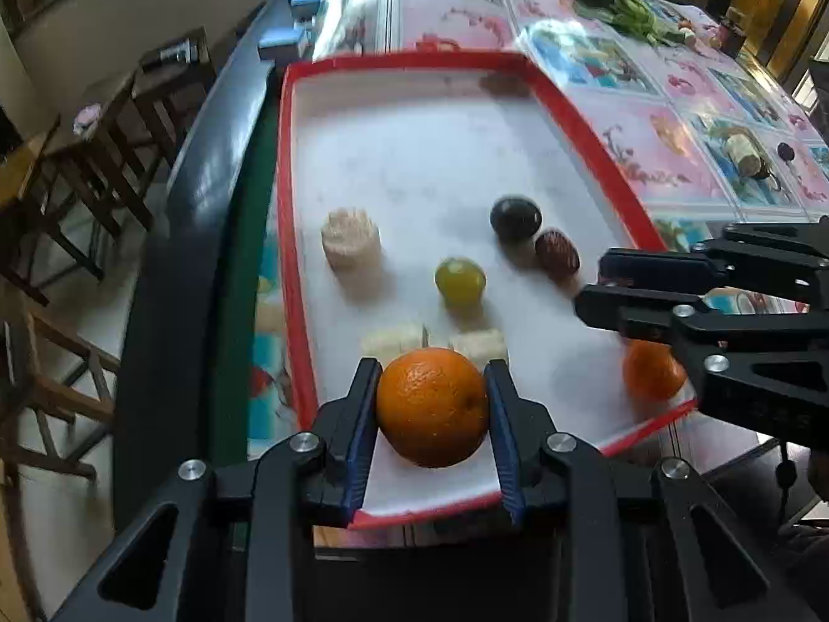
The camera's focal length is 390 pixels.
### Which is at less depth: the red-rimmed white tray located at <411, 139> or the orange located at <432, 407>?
The orange.

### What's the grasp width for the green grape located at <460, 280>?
Around 2.5 centimetres.

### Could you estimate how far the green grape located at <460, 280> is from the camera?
Around 18.7 centimetres.

